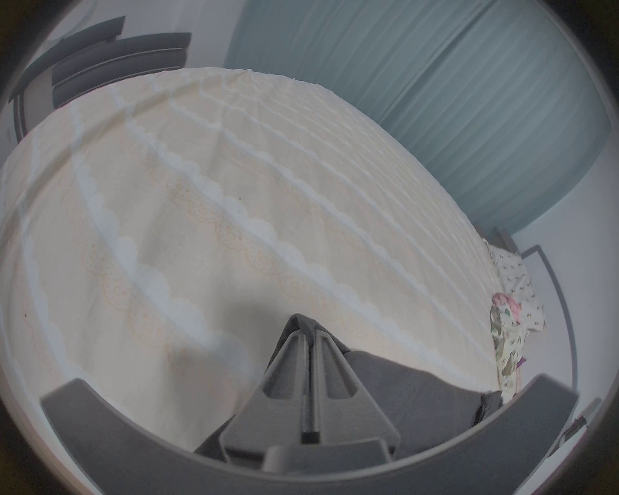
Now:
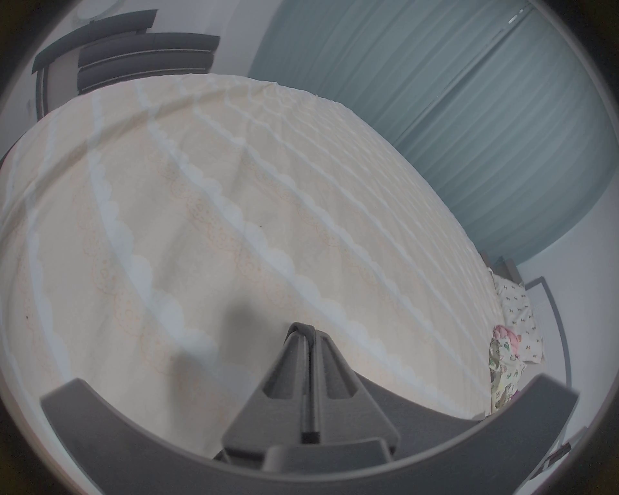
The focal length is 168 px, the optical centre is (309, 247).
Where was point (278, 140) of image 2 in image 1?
[254, 121]
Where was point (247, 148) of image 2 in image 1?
[224, 131]
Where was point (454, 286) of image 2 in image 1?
[447, 253]
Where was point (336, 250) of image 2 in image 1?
[318, 217]
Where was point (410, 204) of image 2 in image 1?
[396, 175]
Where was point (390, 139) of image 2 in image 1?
[373, 117]
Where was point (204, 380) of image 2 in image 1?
[192, 349]
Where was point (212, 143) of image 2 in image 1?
[189, 131]
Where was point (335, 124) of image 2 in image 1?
[314, 104]
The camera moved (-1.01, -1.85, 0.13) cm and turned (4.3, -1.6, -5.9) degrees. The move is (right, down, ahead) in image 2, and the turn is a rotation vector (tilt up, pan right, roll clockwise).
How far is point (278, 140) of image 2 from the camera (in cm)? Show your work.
Same point in image 1: (254, 121)
Lens distortion: too large to triangulate
Estimated depth ~ 22.5 cm
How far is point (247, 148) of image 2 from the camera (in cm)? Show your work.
Same point in image 1: (224, 131)
Lens distortion: too large to triangulate
Estimated depth ~ 18.0 cm
